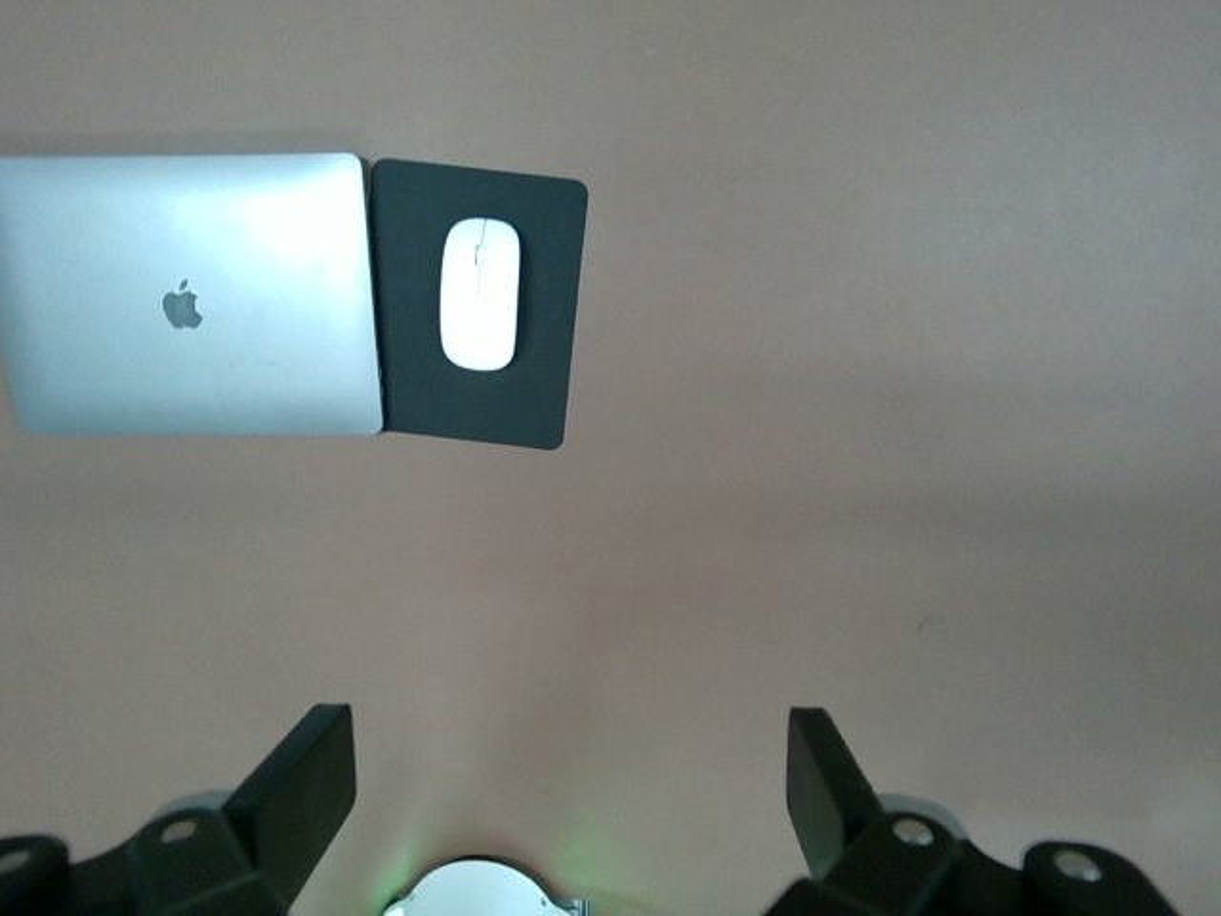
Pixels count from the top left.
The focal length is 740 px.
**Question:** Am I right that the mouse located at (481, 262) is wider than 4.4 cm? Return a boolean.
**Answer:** True

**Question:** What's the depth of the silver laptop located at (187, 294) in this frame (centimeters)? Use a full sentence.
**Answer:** The silver laptop located at (187, 294) appears at a camera distance of 57.1 cm.

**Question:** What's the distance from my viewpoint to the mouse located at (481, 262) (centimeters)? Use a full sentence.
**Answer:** In this image, the depth of the mouse located at (481, 262) is roughly 55.6 cm.

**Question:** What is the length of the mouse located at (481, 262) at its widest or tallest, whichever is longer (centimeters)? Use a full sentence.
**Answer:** The length of the mouse located at (481, 262) is about 11.3 cm.

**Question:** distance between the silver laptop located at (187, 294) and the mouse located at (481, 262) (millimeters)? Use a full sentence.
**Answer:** The distance from the silver laptop located at (187, 294) to the mouse located at (481, 262) is 233 mm.

